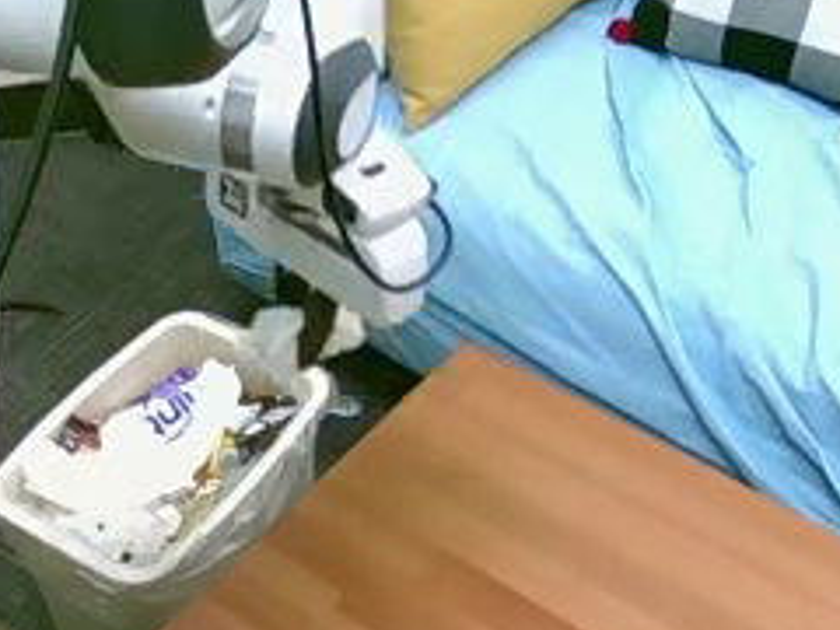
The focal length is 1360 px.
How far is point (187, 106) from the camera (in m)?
0.809
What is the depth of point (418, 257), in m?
0.946
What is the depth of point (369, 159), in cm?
92.9
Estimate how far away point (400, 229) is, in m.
0.931
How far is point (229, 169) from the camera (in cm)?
84.0
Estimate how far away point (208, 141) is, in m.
0.820
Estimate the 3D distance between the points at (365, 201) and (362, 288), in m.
0.077
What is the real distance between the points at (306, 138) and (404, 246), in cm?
15.3
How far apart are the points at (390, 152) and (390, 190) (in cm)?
3.9
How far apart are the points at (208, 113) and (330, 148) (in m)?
0.076
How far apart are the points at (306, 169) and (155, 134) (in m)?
0.095
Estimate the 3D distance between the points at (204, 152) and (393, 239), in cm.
16.0
